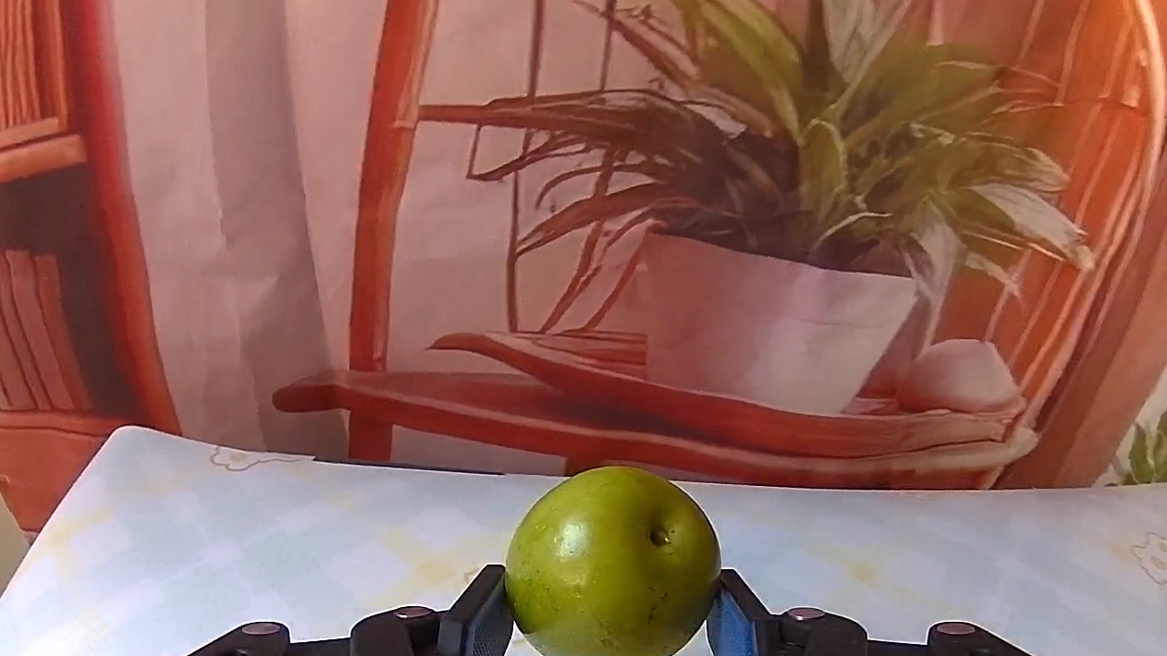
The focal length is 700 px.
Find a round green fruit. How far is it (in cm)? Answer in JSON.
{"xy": [613, 568], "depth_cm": 13.0}
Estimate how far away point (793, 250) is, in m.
0.307
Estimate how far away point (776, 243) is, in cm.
30.4
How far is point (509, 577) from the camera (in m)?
0.142
